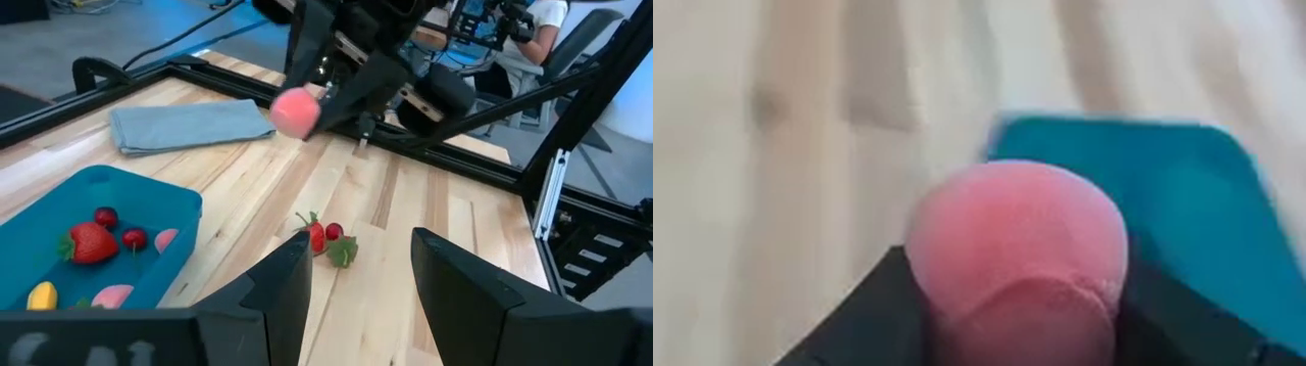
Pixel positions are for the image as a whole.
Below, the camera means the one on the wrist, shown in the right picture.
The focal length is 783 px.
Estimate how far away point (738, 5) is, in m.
0.398
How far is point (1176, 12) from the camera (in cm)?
51.7
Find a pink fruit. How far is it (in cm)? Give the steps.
Position in the image: (1017, 299)
Endpoints: (914, 276), (1116, 310)
Size in the image = √((1116 - 914)² + (310 - 276)²) = 205 px
Physical size ≈ 2.3 cm
Distance from the camera = focal length · physical size / size in the image = 783 · 2.3 / 205 = 8.8 cm
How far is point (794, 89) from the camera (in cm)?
37.6
